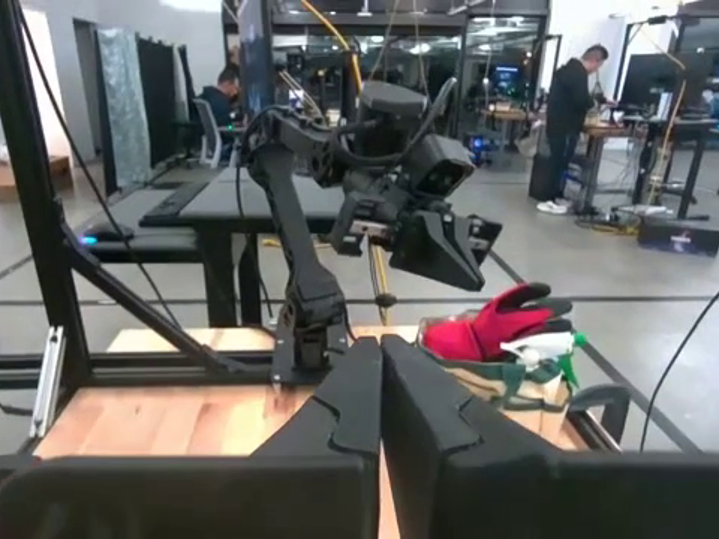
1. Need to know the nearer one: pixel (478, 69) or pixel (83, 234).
pixel (83, 234)
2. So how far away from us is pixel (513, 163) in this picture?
6.40 metres
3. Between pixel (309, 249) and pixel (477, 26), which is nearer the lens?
pixel (309, 249)
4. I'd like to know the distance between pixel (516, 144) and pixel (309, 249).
6.12 metres
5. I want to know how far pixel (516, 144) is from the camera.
6.29 metres
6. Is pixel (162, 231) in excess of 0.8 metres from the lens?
yes
